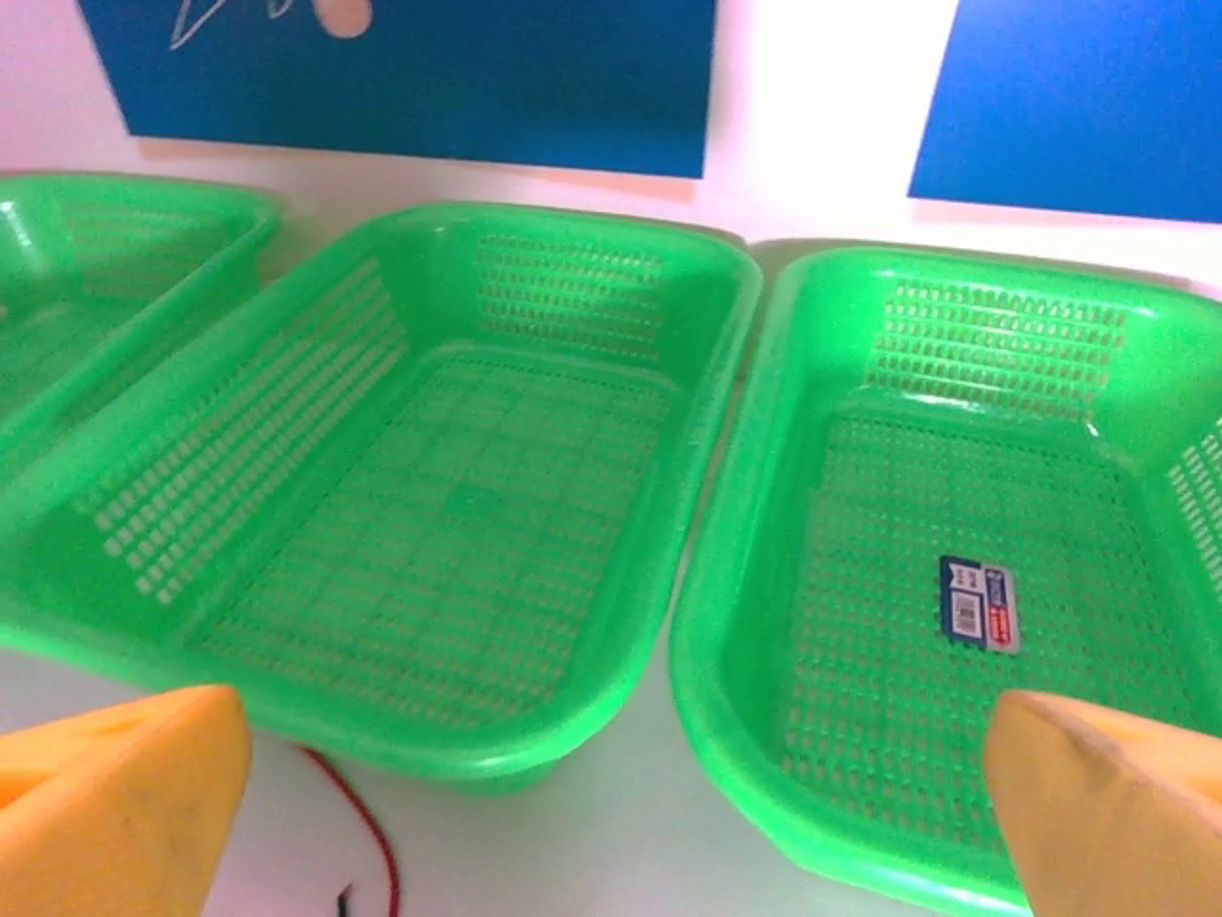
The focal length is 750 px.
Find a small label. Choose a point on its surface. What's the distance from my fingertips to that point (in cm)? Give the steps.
Where the fingertips would meet: pixel (617, 726), depth: about 9.4 cm
Small label: pixel (978, 591), depth: about 37.1 cm
Forward = object depth - fingertip depth = 37.1 - 9.4 = 27.7 cm
Right of the fingertips: about 18.3 cm
Down from the fingertips: about 3.2 cm
Total distance = sqrt(forward^2 + right^2 + down^2) = sqrt(27.7^2 + 18.3^2 + 3.2^2) = 33.4 cm
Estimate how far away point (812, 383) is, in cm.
46.5
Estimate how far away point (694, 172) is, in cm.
47.1
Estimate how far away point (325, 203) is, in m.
0.54
